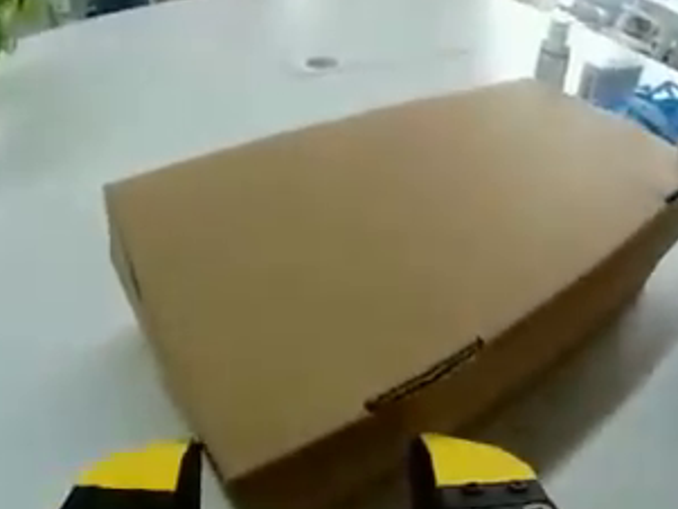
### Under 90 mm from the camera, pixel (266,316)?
nope

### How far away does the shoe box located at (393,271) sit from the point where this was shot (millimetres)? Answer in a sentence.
The range from the camera to the shoe box located at (393,271) is 154 mm.

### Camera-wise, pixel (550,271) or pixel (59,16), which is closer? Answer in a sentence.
In this photo, of pixel (550,271) and pixel (59,16), the one closer to the camera is pixel (550,271).

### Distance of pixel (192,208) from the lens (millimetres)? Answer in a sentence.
From the viewpoint of this photo, pixel (192,208) is 182 mm away.

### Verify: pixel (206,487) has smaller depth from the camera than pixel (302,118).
yep

